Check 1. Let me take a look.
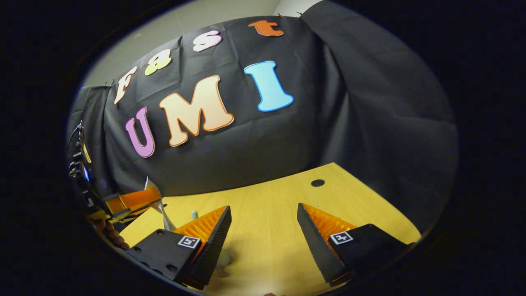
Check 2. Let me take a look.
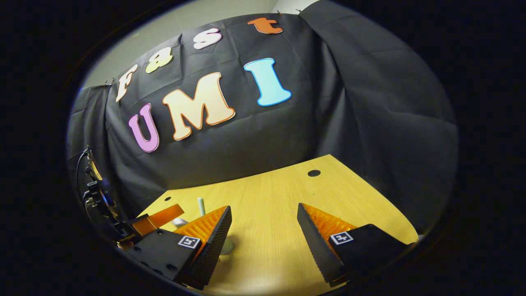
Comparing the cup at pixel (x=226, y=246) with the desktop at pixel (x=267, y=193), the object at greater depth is the desktop.
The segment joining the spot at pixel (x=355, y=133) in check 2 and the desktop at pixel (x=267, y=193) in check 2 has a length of 21 inches.
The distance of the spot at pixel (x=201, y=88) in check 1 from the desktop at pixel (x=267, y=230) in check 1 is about 27 inches.
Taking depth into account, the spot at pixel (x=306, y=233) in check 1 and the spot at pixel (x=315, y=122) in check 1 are 22 inches apart.
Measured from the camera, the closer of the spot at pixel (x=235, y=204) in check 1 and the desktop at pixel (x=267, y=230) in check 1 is the desktop at pixel (x=267, y=230) in check 1.
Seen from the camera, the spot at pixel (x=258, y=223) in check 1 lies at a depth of 12 inches.
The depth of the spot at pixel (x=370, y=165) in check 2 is 20 inches.
